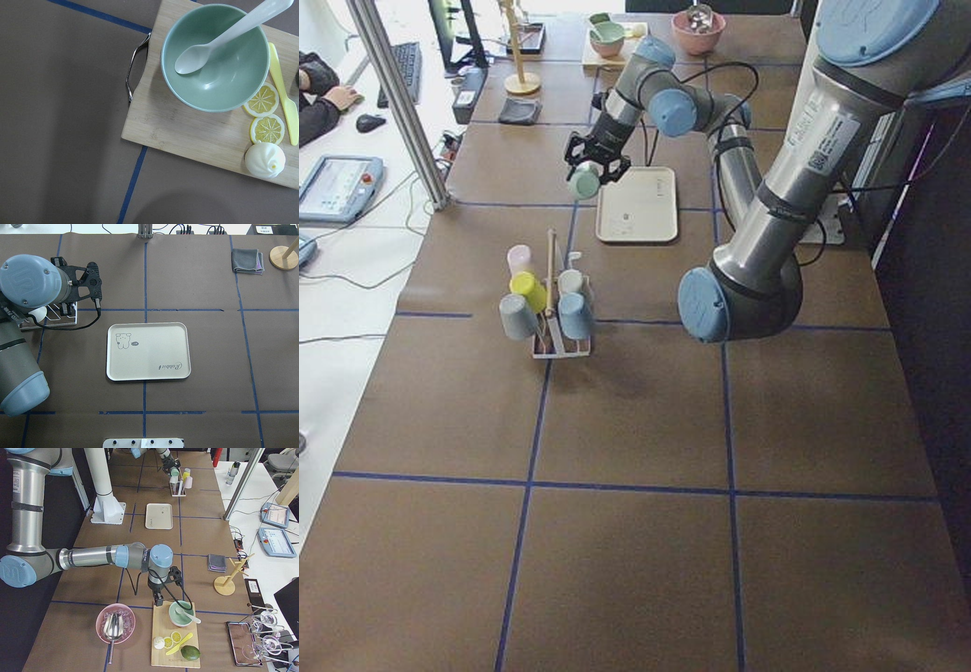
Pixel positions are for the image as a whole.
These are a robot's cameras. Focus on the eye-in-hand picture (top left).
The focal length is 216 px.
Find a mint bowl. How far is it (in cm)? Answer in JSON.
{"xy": [214, 70], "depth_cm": 32.6}
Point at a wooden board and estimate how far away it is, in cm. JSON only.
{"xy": [177, 130], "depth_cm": 35.2}
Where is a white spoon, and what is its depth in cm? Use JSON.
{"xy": [197, 58], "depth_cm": 30.7}
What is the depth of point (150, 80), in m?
0.343
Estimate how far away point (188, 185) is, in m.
0.368
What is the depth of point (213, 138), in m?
0.355
